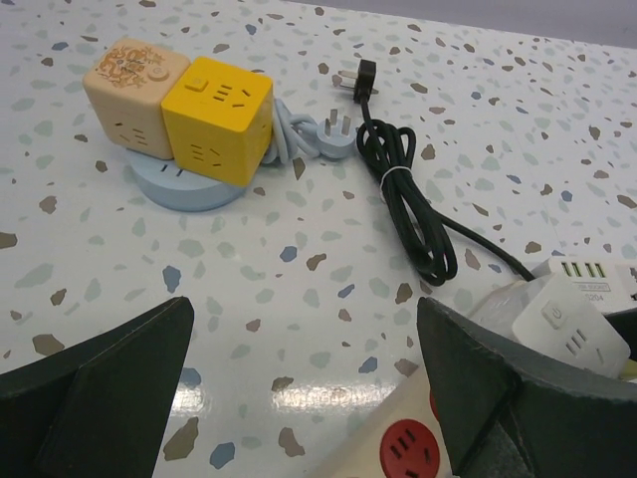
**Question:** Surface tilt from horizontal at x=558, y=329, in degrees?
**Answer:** 9 degrees.

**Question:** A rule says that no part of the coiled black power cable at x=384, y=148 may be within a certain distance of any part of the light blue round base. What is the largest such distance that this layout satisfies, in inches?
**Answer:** 4.2 inches.

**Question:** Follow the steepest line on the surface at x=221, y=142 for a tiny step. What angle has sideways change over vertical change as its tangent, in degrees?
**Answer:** 1 degree.

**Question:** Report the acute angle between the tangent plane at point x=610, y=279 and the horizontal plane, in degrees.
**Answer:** 1 degree.

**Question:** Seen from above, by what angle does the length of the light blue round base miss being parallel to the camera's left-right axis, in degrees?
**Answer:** 10 degrees.

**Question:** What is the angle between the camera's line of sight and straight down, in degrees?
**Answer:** 33 degrees.

